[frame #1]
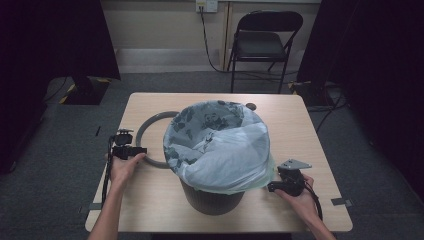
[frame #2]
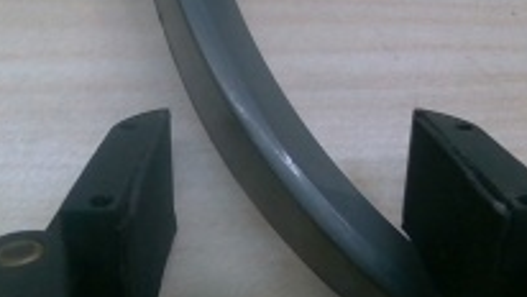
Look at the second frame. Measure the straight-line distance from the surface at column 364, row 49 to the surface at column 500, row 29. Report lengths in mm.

35

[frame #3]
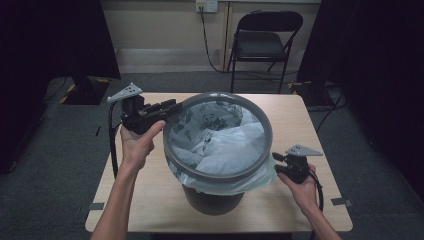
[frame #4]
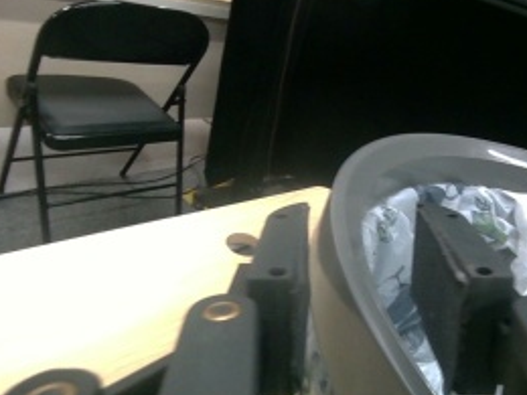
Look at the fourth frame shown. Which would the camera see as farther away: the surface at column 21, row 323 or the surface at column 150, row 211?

surface at column 150, row 211

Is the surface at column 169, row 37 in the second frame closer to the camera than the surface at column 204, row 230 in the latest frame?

yes

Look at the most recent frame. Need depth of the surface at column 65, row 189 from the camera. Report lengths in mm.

1675

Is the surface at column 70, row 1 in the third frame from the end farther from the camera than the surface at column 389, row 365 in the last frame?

yes

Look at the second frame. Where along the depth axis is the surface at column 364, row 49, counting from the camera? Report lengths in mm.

124

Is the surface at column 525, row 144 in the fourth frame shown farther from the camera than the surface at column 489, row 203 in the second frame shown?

yes

